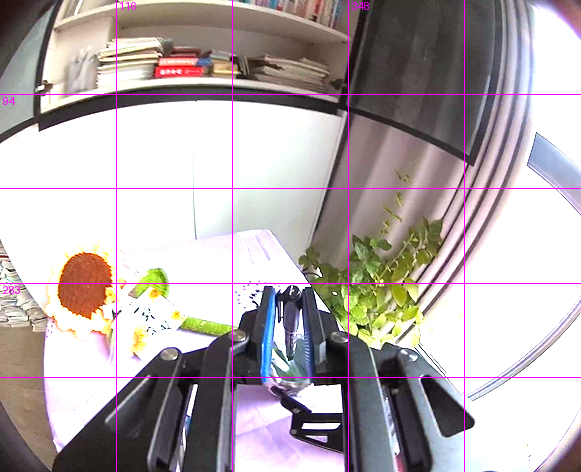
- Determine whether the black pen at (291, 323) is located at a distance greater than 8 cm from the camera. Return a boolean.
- true
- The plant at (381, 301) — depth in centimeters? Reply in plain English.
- Measured from the camera, the plant at (381, 301) is 66.7 cm away.
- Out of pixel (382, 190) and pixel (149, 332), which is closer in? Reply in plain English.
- Checking pixel (382, 190) against pixel (149, 332), the one with less depth is pixel (149, 332).
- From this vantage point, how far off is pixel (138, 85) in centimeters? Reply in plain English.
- Pixel (138, 85) sits 36.6 cm from the camera.
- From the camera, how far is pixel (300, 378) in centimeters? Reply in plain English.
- Pixel (300, 378) has a depth from the camera of 21.7 cm.
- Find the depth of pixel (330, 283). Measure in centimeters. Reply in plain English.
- The camera's distance to pixel (330, 283) comes out to 71.7 cm.
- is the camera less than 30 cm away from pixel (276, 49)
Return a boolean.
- false
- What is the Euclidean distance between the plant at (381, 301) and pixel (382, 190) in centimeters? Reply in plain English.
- The actual distance between the plant at (381, 301) and pixel (382, 190) is close to 39.2 cm.
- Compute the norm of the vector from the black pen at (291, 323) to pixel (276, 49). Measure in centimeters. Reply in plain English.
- Between the black pen at (291, 323) and pixel (276, 49), the distance is 103.4 cm.
